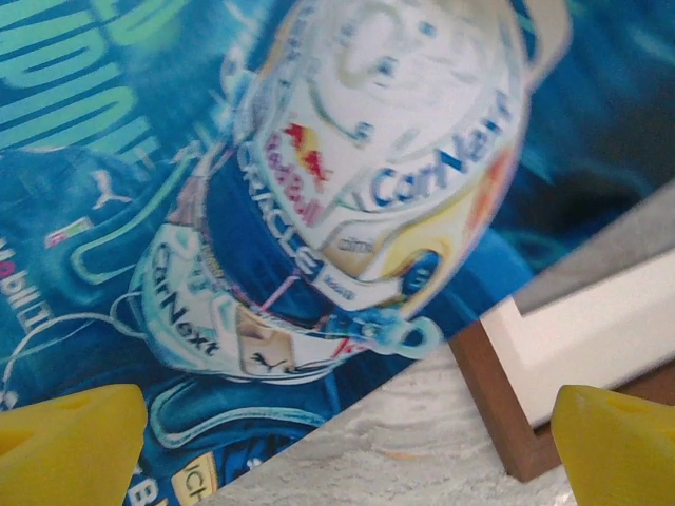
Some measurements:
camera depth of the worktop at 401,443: 0.199 meters
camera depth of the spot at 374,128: 0.140 meters
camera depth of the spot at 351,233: 0.147 meters
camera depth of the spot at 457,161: 0.129 meters
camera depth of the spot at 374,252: 0.144 meters
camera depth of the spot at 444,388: 0.208 meters
